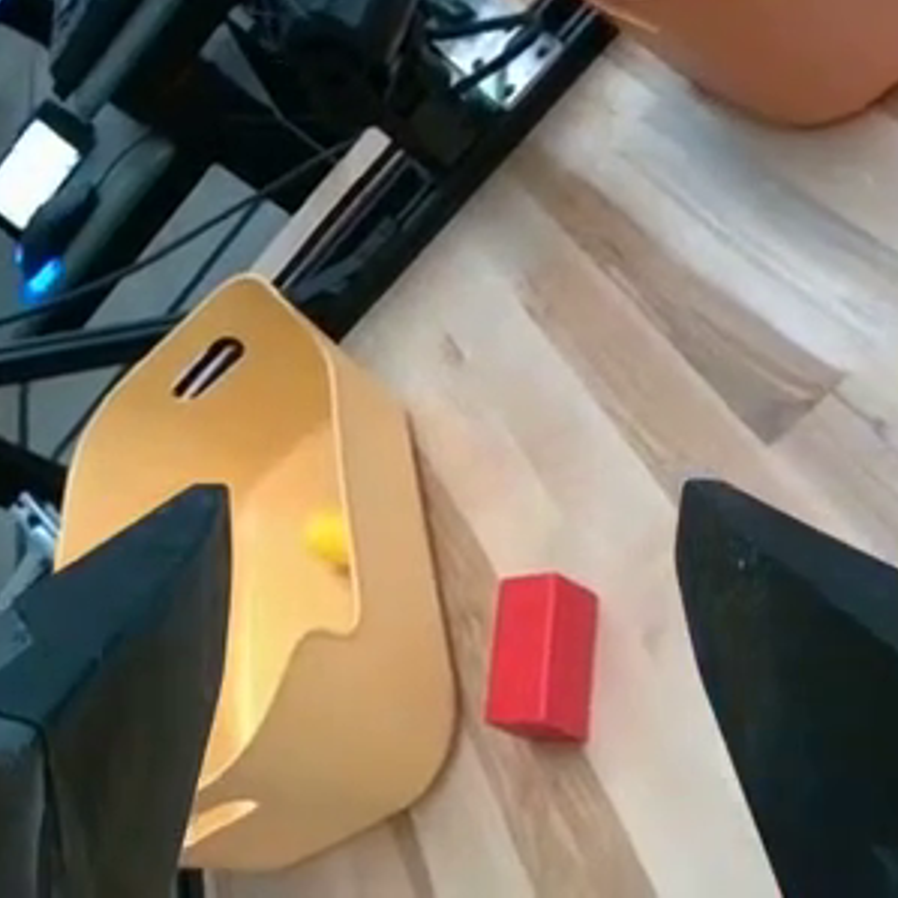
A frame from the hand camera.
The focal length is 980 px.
Q1. Does the red block fit in 0.02 m of space side to side? (Y/N)
A1. N

Q2. What is the longest dimension of the red block?
A2. 0.064 m

